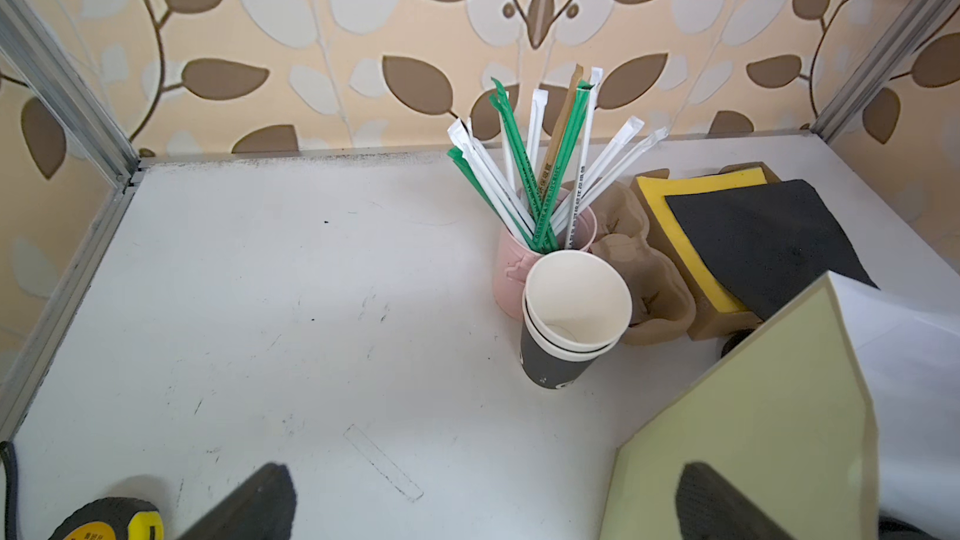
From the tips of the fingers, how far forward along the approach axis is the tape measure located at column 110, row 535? Roughly 112mm ahead of the tips.
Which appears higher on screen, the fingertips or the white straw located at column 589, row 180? The white straw located at column 589, row 180 is higher in the picture.
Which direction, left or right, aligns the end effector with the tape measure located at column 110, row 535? Left!
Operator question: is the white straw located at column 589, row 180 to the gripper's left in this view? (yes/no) No
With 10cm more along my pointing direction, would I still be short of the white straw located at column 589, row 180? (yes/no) Yes
